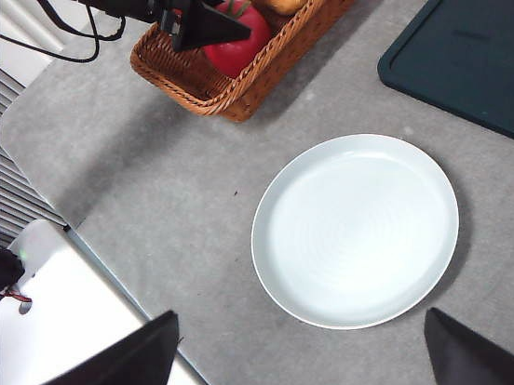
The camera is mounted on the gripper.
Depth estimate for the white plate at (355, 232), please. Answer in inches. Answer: 15.0 in
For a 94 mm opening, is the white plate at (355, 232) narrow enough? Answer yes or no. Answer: No
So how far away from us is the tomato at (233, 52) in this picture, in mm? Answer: 467 mm
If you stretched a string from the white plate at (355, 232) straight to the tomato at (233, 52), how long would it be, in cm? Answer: 25.0 cm
